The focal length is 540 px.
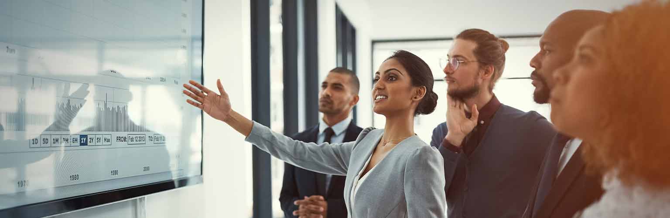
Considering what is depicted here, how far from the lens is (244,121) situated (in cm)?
215

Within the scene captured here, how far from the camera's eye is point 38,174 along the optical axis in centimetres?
151

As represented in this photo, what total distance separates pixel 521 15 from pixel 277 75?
5.75 meters

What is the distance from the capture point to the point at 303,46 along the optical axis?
5.28 m

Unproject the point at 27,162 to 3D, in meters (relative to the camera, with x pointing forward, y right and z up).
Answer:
(1.47, -0.84, -0.15)

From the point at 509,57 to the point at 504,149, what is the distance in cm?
871

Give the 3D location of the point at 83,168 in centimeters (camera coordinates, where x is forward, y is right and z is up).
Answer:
(170, -79, -19)

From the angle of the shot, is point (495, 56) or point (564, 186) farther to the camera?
point (495, 56)

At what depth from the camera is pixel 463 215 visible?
1942mm

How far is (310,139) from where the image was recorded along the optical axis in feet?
10.8

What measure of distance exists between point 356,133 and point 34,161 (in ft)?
6.48

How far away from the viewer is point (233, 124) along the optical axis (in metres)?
2.13

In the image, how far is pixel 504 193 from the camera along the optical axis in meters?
1.86

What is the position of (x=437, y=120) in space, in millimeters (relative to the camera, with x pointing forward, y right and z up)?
(10430, 1988, -224)

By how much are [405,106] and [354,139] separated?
3.93 feet

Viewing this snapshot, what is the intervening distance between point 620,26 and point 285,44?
4.21 meters

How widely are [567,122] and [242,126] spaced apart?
64.2 inches

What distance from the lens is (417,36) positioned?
10266 millimetres

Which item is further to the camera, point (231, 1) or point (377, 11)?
point (377, 11)

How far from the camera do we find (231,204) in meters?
2.99

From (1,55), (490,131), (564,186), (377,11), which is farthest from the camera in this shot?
(377,11)

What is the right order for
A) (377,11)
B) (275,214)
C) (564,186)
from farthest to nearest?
1. (377,11)
2. (275,214)
3. (564,186)

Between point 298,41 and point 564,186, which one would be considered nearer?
point 564,186
